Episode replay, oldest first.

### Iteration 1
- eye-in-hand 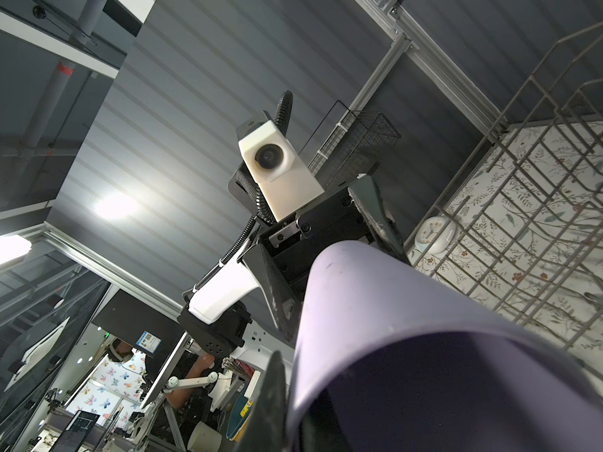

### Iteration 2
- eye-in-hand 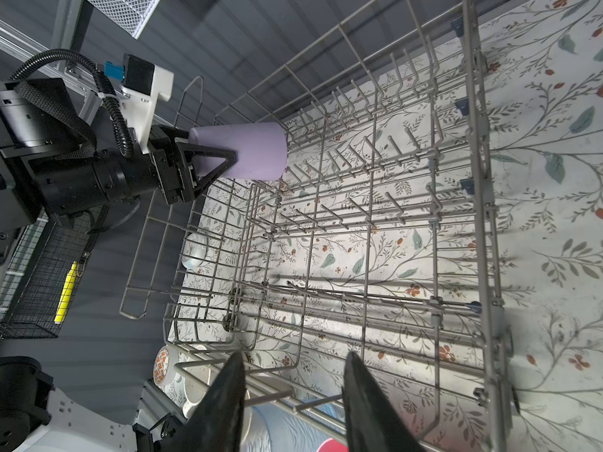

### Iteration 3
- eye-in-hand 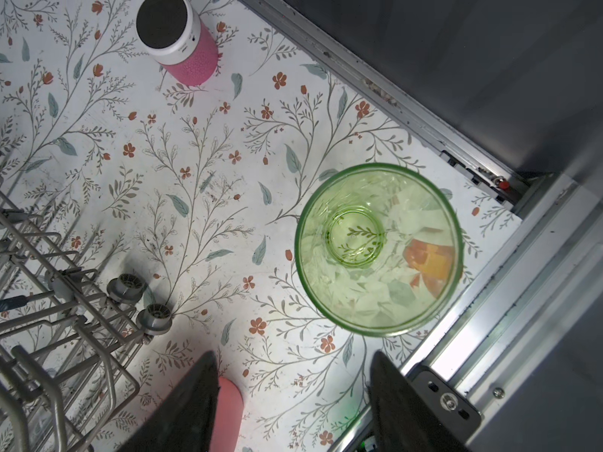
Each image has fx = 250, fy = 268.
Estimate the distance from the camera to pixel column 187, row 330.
29.2 centimetres

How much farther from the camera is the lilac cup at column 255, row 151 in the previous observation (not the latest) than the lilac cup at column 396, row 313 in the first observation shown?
29.2 centimetres

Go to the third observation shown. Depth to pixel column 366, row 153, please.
26.5 centimetres

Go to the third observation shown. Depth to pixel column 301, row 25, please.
30.7 centimetres

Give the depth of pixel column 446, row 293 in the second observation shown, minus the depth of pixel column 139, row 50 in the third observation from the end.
-30.5 centimetres

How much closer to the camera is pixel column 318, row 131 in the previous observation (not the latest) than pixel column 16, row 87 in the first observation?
134.9 centimetres

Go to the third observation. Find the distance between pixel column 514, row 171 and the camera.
28.7 centimetres

